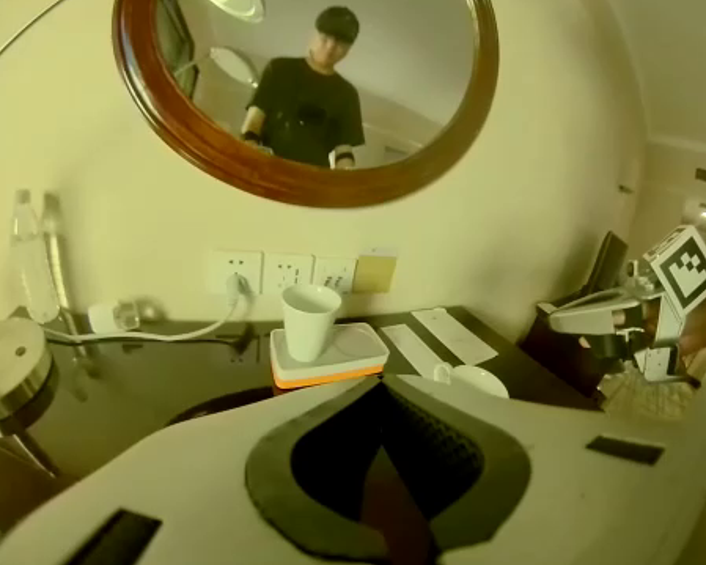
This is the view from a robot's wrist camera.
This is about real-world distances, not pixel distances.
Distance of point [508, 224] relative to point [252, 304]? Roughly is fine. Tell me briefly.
approx 773 mm
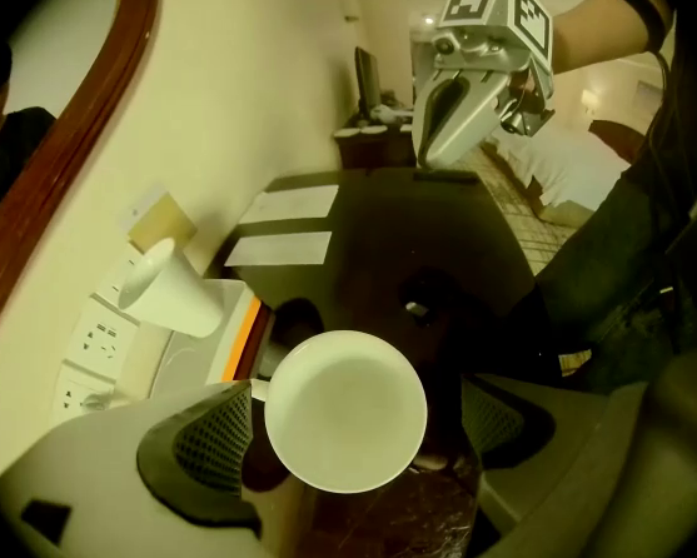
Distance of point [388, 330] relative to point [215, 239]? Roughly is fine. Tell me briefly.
approx 384 mm
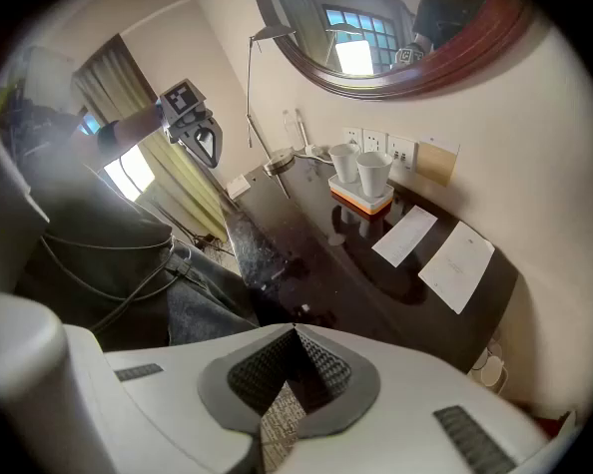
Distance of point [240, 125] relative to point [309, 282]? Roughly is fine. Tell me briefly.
approx 1378 mm
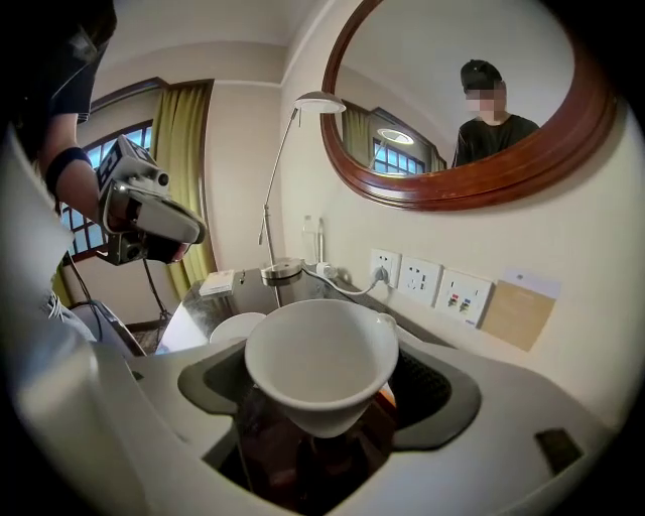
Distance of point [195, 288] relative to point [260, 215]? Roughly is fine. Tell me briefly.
approx 807 mm
